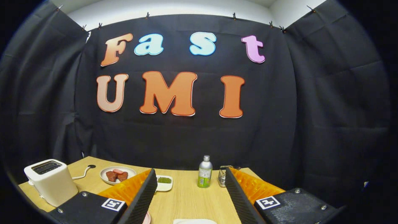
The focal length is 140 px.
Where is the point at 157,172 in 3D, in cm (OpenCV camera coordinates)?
(-23.9, 41.2, 71.6)

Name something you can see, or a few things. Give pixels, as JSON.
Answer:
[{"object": "toaster", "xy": [51, 181]}]

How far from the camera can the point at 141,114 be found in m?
0.894

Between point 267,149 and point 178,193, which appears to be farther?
point 267,149

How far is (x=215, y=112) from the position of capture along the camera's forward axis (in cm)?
90.5

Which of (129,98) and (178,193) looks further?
(129,98)

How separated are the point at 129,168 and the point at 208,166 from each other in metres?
0.467

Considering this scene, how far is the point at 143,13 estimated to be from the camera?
3.130 ft

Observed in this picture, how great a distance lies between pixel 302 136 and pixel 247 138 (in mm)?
461

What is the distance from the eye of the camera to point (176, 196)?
48.8 cm

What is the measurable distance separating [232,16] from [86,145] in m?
1.945

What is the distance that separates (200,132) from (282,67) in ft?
2.915

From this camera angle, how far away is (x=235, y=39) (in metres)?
0.948

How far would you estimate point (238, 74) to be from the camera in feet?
3.040

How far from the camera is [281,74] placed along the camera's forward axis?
0.938 meters

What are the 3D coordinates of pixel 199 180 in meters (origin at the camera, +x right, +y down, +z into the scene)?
(0.004, 0.375, 0.586)

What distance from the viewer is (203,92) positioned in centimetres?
90.6
